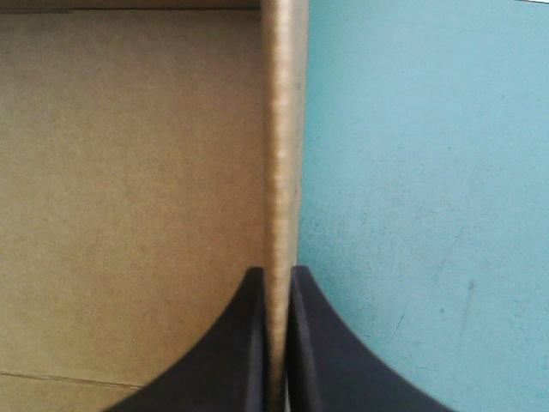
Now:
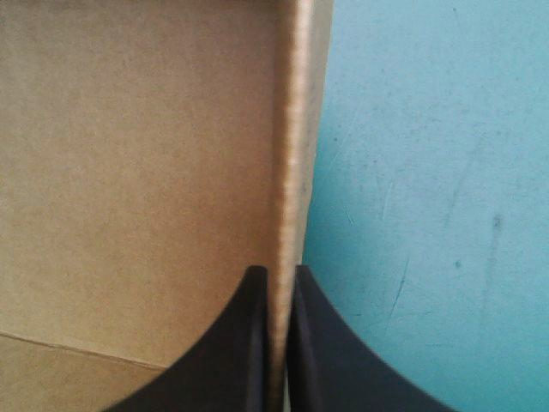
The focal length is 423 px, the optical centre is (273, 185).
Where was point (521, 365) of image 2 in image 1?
[485, 395]
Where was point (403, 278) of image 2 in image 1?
[402, 315]
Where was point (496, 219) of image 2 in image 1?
[470, 283]
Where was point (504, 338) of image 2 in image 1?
[472, 372]
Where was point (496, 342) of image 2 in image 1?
[466, 373]
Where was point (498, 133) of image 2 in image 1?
[475, 227]
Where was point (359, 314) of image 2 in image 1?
[367, 337]
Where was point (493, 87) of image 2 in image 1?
[473, 198]
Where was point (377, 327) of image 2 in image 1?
[379, 348]
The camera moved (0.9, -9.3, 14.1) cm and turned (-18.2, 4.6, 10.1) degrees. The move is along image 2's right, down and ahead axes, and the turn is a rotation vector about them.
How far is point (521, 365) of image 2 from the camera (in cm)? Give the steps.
Same point in image 1: (485, 395)
Lens distortion: small
With the camera's turn undone = (485, 395) rotated by (18.2, -4.6, -10.1) degrees = (447, 210)
Disparity in y = 210 − 365 = -155 px
Pixels from centre = 210 − 185 = 25 px
Depth = (focal length × move down − pixels from centre × move ahead) ÷ disparity = (423 × (-9.3) − 25 × 14.1) ÷ (-155) = (-3933.9 − 352.5) ÷ (-155) = -4286.4 ÷ (-155) = 27.7 cm
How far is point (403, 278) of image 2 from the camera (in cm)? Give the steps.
Same point in image 1: (402, 315)
Lens distortion: small
With the camera's turn undone = (402, 315) rotated by (18.2, -4.6, -10.1) degrees = (370, 156)
Disparity in y = 156 − 278 = -122 px
Pixels from centre = 156 − 185 = -29 px
Depth = (focal length × move down − pixels from centre × move ahead) ÷ disparity = (423 × (-9.3) − (-29) × 14.1) ÷ (-122) = (-3933.9 − (-408.9)) ÷ (-122) = -3525 ÷ (-122) = 28.9 cm
